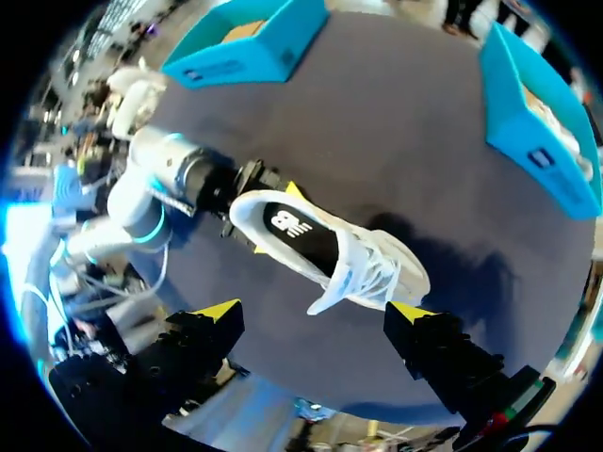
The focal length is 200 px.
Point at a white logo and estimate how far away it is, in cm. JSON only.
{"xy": [284, 220], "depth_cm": 28.9}
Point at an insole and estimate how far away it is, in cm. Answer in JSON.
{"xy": [308, 237], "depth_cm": 28.2}
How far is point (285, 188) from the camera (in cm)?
27.5
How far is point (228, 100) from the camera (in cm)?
36.1
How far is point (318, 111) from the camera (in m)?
0.310
